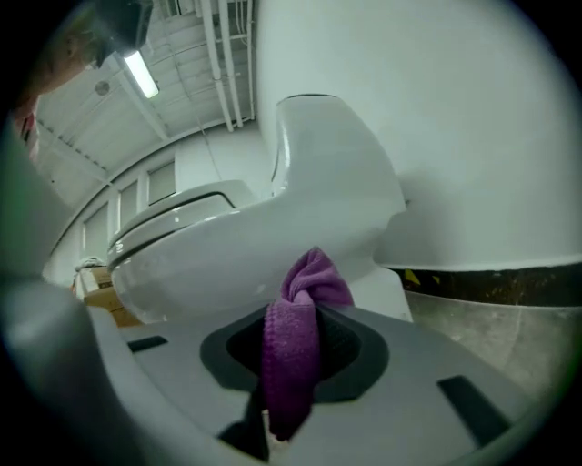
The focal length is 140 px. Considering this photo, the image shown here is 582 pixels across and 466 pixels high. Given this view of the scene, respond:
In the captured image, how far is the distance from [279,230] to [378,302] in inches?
9.50

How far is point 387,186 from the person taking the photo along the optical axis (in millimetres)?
184

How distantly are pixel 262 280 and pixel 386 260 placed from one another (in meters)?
0.54

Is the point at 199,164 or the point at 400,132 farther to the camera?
the point at 199,164

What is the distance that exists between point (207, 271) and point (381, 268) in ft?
0.98

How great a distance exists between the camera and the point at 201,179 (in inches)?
69.75

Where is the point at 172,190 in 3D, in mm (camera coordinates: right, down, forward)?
(-2110, -687, 1855)

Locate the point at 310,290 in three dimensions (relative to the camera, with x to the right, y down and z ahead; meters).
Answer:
(0.012, 0.047, 0.102)

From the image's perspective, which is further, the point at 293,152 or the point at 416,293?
the point at 416,293

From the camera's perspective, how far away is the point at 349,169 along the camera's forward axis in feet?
0.59

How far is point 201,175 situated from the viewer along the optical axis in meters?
1.78

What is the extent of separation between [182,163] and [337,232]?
2.74 m

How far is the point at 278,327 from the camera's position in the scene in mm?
74

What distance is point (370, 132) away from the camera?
20.7cm

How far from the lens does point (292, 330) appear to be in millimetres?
73

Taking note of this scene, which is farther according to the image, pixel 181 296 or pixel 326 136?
pixel 326 136

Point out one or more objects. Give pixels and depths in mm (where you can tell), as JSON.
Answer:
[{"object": "toilet", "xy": [255, 255], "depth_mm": 153}, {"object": "cloth", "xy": [293, 364]}]

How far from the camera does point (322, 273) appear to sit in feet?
0.34
